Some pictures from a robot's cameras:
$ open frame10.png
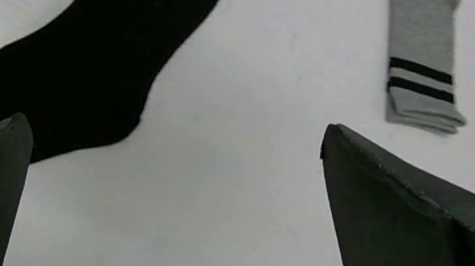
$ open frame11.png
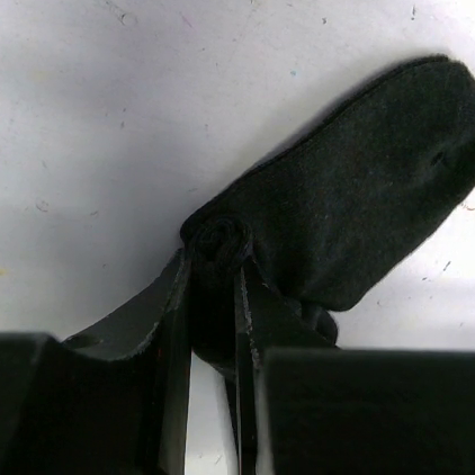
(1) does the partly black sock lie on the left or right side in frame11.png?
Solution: right
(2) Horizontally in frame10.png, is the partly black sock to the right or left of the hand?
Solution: left
